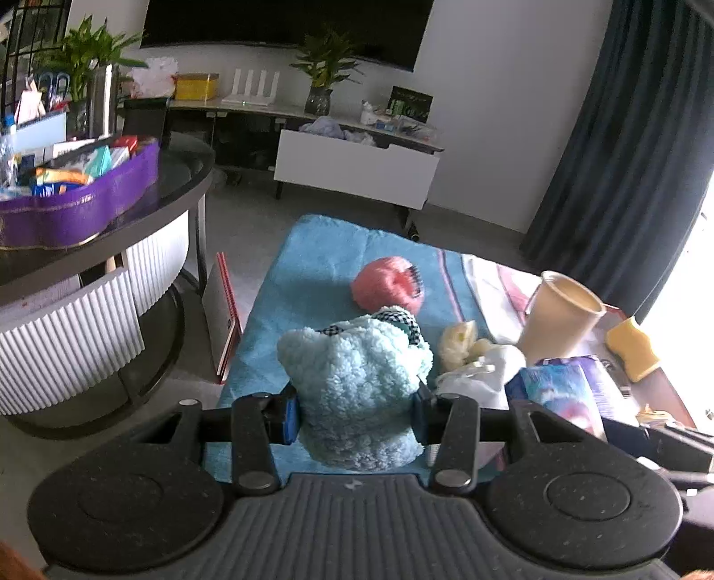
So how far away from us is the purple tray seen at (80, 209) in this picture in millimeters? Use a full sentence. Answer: The camera sees the purple tray seen at (80, 209) at a depth of 240 millimeters.
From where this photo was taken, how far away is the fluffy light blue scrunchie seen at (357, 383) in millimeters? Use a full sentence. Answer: From where the picture was taken, the fluffy light blue scrunchie seen at (357, 383) is about 115 millimeters away.
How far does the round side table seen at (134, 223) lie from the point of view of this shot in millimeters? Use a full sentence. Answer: The range from the camera to the round side table seen at (134, 223) is 322 millimeters.
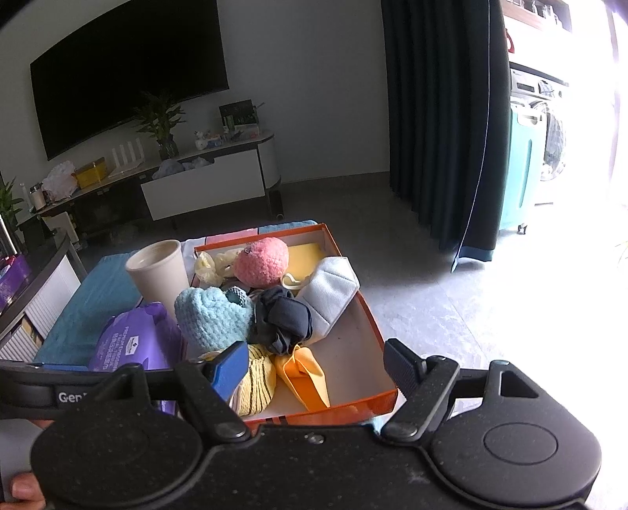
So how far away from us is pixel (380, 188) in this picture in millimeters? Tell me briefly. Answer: The camera sees pixel (380, 188) at a depth of 1709 millimeters.
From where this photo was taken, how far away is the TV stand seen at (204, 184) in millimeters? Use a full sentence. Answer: From where the picture was taken, the TV stand seen at (204, 184) is about 1263 millimeters away.
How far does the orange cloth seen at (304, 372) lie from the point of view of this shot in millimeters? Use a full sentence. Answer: The range from the camera to the orange cloth seen at (304, 372) is 265 millimeters.
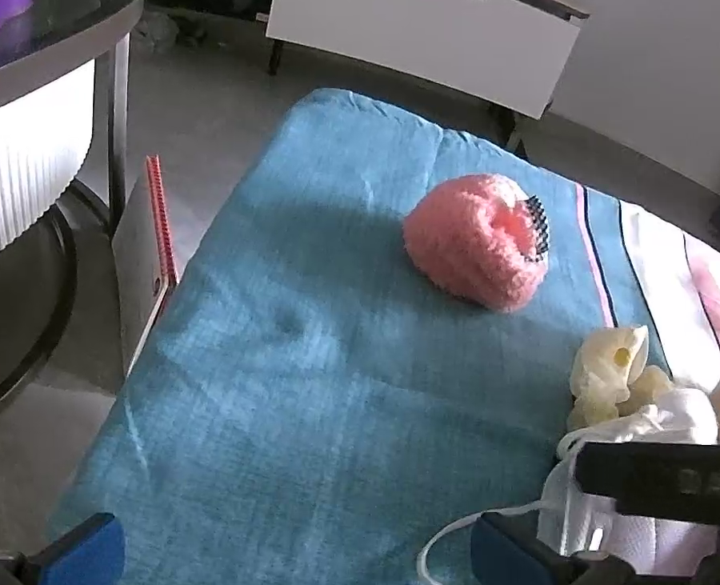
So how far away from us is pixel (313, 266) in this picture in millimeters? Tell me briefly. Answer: The camera sees pixel (313, 266) at a depth of 311 millimeters.
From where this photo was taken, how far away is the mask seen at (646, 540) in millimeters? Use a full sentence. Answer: From where the picture was taken, the mask seen at (646, 540) is about 192 millimeters away.
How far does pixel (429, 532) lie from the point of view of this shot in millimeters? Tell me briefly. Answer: The range from the camera to pixel (429, 532) is 212 millimeters.
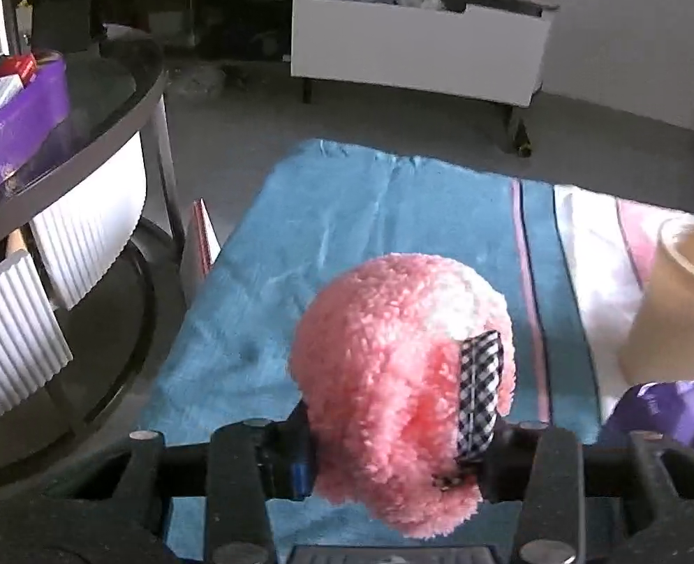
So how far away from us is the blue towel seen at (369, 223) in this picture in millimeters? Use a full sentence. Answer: The camera sees the blue towel seen at (369, 223) at a depth of 448 millimeters.
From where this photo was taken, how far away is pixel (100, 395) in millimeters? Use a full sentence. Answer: From where the picture was taken, pixel (100, 395) is about 727 millimeters away.
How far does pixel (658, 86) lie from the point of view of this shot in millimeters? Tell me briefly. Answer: The range from the camera to pixel (658, 86) is 1465 millimeters.
